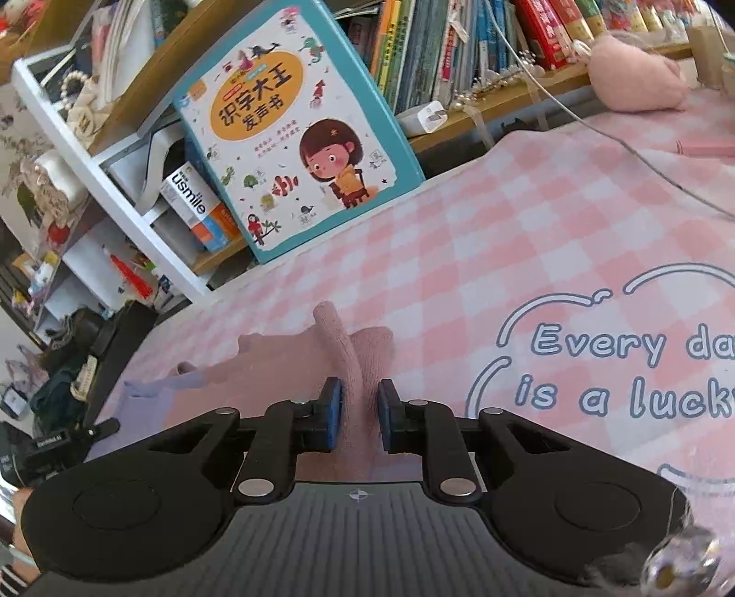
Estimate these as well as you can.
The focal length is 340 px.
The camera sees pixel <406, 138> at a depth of 35 centimeters.
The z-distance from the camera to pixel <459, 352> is 16 centimeters.
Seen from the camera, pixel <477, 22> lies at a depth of 28 centimeters.
